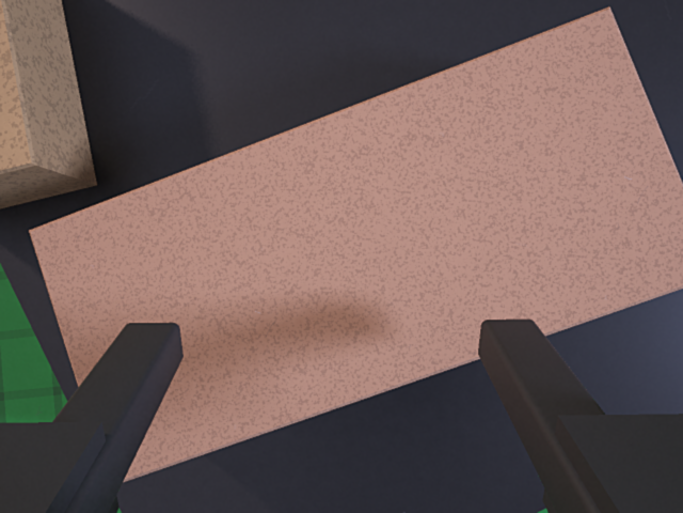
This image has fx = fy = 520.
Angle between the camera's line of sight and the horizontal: 85°
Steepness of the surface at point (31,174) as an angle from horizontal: 90°
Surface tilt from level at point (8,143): 0°
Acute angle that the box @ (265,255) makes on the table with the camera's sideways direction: 20°
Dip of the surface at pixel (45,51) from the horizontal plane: 90°
